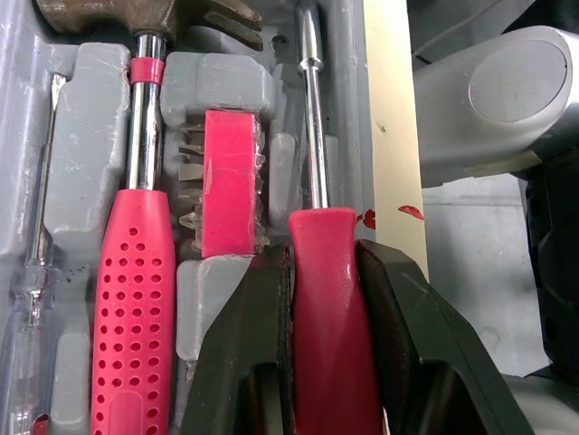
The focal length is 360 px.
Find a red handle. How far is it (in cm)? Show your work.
Position in the image: (136, 287)
Edges: (96, 311), (174, 315)
Apparent size = √((174 − 96)² + (315 − 311)²) = 78 px
Physical size ≈ 2.1 cm
Depth = focal length × physical size / apparent size = 360 × 2.1 / 78 = 9.7 cm
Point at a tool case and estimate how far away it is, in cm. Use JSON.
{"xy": [212, 72], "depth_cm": 11.5}
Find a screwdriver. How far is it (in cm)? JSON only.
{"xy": [31, 334], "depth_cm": 10.1}
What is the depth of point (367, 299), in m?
0.08
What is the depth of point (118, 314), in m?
0.10
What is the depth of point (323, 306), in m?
0.08
